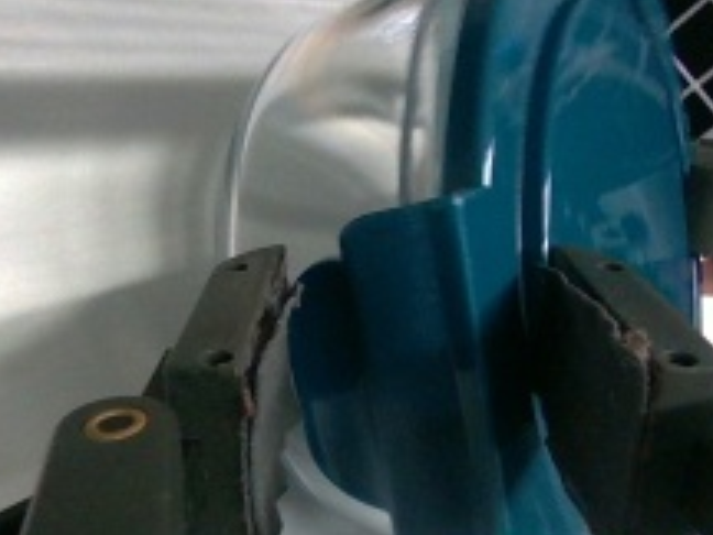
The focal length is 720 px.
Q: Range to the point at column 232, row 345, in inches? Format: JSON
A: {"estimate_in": 3}
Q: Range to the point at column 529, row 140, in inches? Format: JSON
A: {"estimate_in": 4}
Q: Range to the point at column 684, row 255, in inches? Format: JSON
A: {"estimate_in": 8}
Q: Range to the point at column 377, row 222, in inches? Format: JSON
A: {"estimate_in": 4}
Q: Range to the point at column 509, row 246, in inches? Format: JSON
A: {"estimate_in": 4}
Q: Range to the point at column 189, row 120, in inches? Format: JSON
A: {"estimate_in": 8}
